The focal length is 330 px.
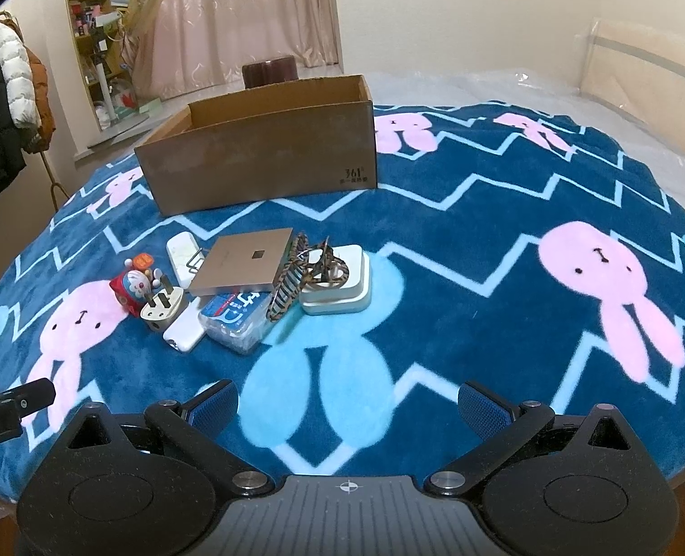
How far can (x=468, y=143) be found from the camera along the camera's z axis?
1.755ft

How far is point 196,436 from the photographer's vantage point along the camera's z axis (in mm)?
71

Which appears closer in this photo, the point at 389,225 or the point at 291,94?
the point at 389,225

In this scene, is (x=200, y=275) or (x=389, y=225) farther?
(x=389, y=225)

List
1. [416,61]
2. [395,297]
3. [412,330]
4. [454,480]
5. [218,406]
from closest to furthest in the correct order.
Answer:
1. [454,480]
2. [218,406]
3. [412,330]
4. [395,297]
5. [416,61]

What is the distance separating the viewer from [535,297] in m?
0.271

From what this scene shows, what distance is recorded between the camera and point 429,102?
0.789 metres

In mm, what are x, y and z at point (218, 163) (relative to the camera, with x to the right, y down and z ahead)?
(-166, -155, 414)

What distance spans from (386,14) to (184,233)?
130.2cm

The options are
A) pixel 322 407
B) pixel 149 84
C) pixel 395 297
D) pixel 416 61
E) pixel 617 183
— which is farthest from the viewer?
pixel 149 84

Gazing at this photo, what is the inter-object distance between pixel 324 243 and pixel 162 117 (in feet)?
5.148

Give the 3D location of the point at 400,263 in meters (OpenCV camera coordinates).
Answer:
(0.057, -0.014, 0.328)

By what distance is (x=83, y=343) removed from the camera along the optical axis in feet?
0.949

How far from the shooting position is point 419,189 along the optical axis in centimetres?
43.8

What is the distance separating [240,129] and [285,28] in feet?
6.105

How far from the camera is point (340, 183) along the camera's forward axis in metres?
0.445

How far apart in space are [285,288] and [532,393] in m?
0.209

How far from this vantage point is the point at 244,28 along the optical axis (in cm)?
160.8

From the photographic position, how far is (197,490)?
0.160 feet

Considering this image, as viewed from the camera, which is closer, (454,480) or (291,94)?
(454,480)

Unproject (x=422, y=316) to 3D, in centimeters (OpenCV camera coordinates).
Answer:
(6.7, 3.2, 27.6)

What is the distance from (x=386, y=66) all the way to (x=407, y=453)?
1480 mm

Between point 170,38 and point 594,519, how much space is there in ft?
8.285
